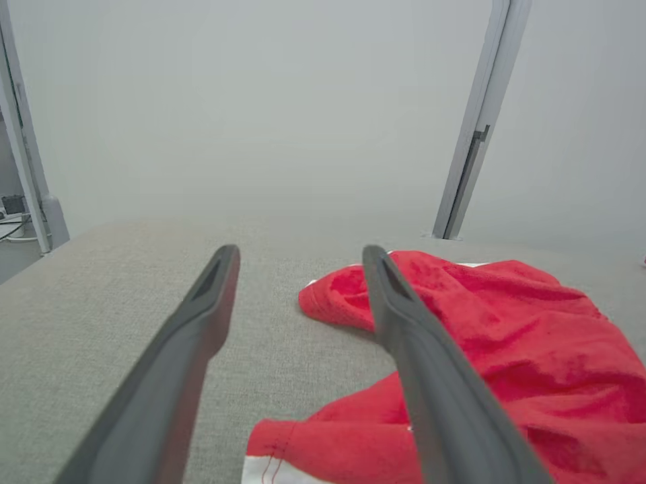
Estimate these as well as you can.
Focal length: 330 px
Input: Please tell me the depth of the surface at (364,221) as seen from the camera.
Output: Roughly 0.809 m
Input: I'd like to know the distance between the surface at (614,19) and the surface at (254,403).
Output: Roughly 0.878 m
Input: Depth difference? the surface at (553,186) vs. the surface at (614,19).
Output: Roughly 0.162 m
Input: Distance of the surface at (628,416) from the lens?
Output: Roughly 0.195 m
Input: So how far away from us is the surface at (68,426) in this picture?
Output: Roughly 0.200 m
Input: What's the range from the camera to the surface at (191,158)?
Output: Roughly 0.771 m
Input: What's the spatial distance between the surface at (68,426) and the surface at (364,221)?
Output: Roughly 0.684 m
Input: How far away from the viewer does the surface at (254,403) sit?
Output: Roughly 0.229 m
